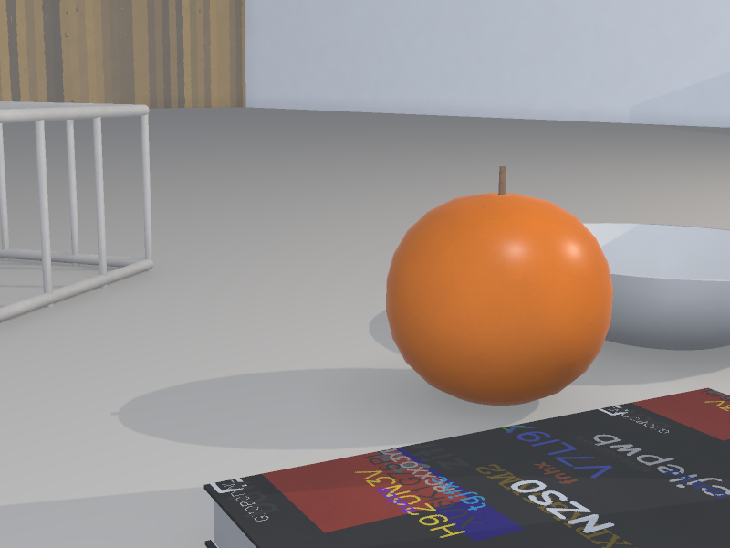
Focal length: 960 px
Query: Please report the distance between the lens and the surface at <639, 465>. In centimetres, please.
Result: 25.8 centimetres
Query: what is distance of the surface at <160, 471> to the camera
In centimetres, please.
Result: 29.0 centimetres
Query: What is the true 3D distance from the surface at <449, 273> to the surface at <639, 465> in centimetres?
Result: 9.4 centimetres
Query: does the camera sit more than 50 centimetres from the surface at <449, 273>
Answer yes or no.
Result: no
